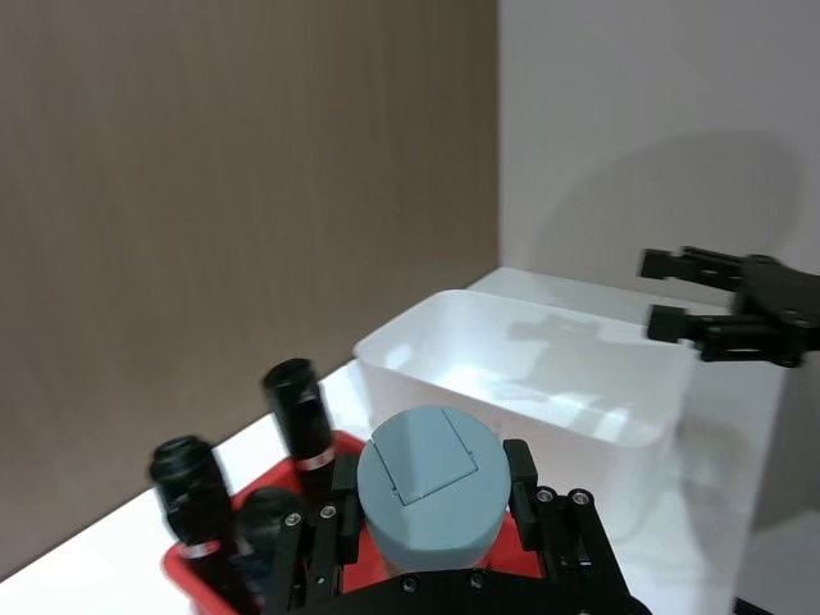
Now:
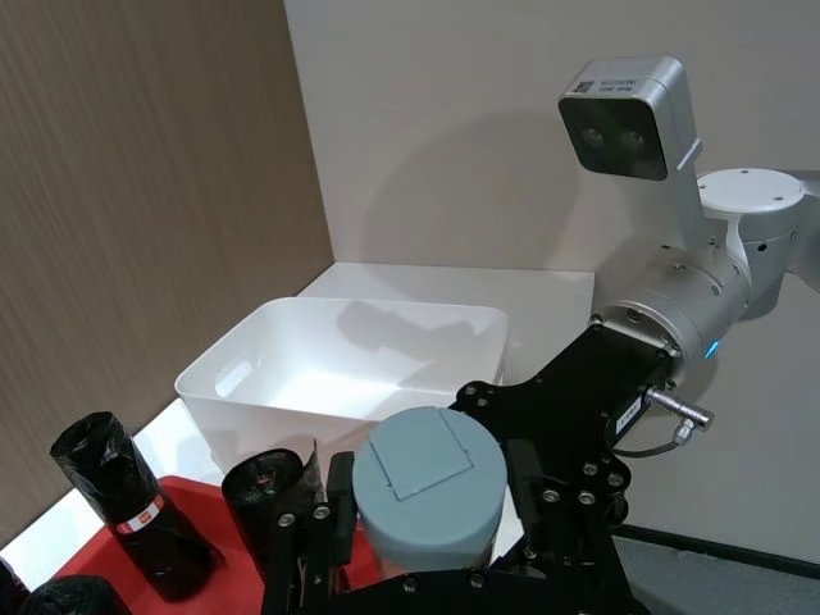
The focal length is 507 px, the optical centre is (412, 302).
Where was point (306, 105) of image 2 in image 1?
[501, 109]
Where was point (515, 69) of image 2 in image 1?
[740, 84]
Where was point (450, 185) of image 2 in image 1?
[638, 202]
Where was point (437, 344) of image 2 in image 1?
[606, 361]
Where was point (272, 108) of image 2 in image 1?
[469, 108]
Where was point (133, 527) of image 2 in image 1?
[310, 466]
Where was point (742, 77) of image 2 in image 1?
out of view
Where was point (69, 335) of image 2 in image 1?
[273, 290]
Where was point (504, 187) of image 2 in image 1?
[700, 211]
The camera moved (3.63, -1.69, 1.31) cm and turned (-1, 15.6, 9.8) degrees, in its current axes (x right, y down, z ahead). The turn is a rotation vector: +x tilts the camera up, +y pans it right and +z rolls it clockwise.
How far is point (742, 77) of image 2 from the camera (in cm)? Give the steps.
Match in image 1: out of view, so can't triangulate
Depth by eye: about 63.2 cm
